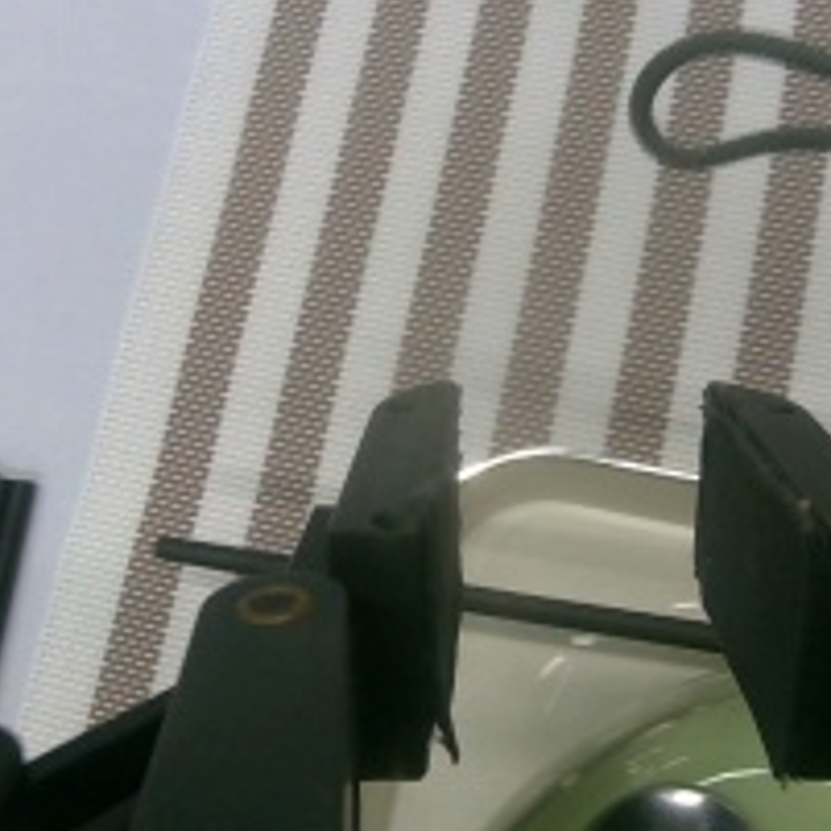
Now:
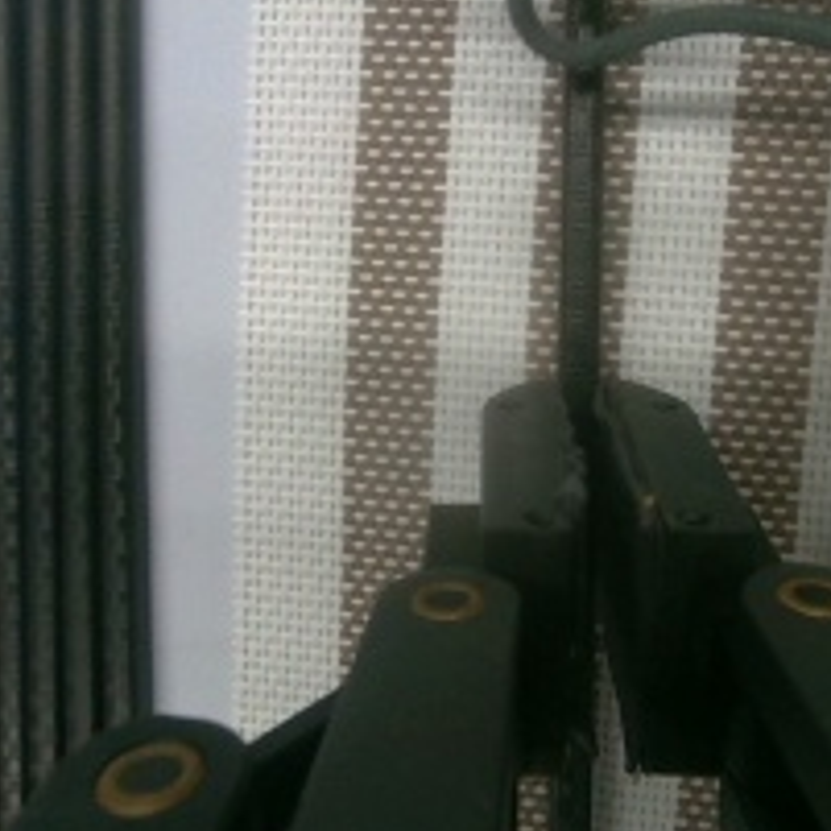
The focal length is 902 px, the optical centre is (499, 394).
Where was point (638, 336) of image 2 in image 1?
hidden
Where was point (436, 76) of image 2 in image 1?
[164, 598]
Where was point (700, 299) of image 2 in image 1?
hidden
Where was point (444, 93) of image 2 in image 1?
[167, 609]
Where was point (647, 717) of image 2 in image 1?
on the gripper
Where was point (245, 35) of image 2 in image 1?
[60, 551]
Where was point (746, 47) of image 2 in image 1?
hidden
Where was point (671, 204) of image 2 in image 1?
hidden
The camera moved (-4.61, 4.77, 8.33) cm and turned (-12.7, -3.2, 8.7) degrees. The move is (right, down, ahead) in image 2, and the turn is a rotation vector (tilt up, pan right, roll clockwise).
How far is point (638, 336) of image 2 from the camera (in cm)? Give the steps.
Match in image 1: hidden, so can't triangulate
Depth: about 10.9 cm
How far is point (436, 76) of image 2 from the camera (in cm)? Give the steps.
Match in image 1: (164, 598)
Lens distortion: small
With the camera's turn undone = (164, 598) rotated by (12.7, 3.2, -8.7) degrees = (247, 436)
Shift in y = 436 - 76 = 360 px
Pixels from centre = 436 - 394 = 42 px
Depth = (focal length * move down - pixels from centre * move ahead) / shift = (902 * 4.77 - 42 * 8.33) / 360 = (4302.54 - 349.86) / 360 = 3952.68 / 360 = 11.0 cm
